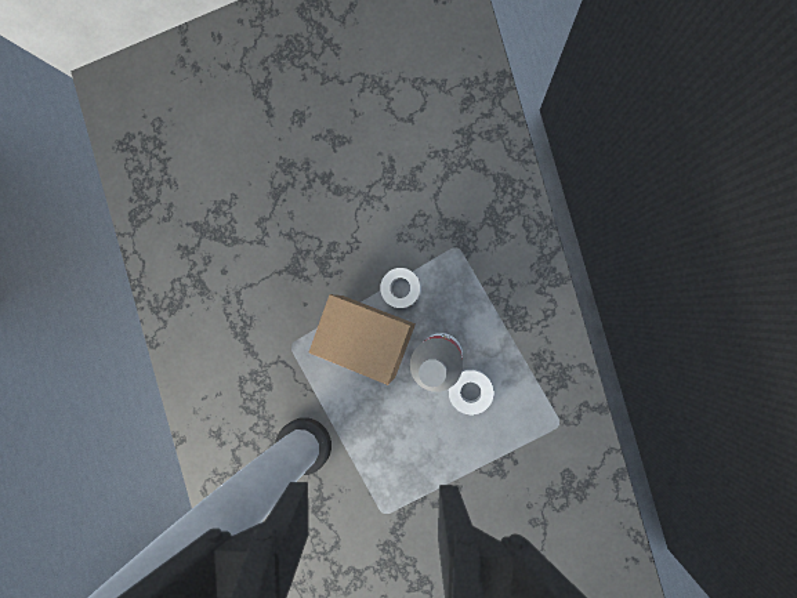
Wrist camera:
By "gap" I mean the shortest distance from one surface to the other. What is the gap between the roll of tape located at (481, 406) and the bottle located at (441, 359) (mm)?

7 mm

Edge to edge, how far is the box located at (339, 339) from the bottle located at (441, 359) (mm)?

22 mm

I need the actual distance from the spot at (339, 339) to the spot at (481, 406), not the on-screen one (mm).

237 mm

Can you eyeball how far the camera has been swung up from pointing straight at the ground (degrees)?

9 degrees

